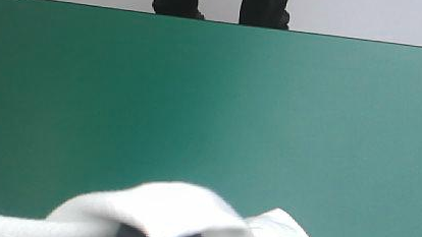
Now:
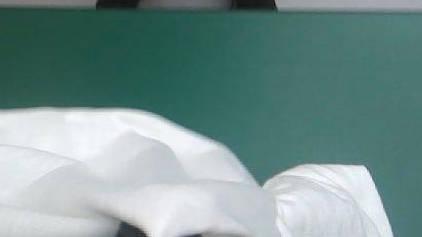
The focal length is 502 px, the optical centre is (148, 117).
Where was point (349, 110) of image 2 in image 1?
[371, 93]
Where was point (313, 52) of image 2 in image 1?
[348, 57]
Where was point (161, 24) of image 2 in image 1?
[241, 30]
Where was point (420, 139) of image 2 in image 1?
[416, 114]
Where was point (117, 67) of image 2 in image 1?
[208, 53]
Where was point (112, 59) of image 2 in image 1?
[204, 48]
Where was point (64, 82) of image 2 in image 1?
[168, 59]
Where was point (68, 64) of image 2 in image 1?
[171, 48]
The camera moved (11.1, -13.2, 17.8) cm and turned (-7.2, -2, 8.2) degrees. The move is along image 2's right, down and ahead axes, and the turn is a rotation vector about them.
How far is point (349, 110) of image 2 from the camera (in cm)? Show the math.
Match in image 1: (371, 93)
Lens distortion: small
Without the rotation = (371, 93) rotated by (7.2, 2, -8.2) degrees = (386, -6)
Parallax in y = -6 - 110 = -116 px
Pixels from centre = -6 - 117 = -123 px
Depth = (focal length · move down - pixels from centre · move ahead) / parallax = (502 · (-13.2) - (-123) · 17.8) / (-116) = (-6626.4 - (-2189.4)) / (-116) = -4437 / (-116) = 38.2 cm
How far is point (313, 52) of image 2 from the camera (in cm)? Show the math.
Match in image 1: (348, 57)
Lens distortion: small
Without the rotation = (348, 57) rotated by (7.2, 2, -8.2) degrees = (359, -40)
Parallax in y = -40 - 52 = -92 px
Pixels from centre = -40 - 117 = -157 px
Depth = (focal length · move down - pixels from centre · move ahead) / parallax = (502 · (-13.2) - (-157) · 17.8) / (-92) = (-6626.4 - (-2794.6)) / (-92) = -3831.8 / (-92) = 41.6 cm
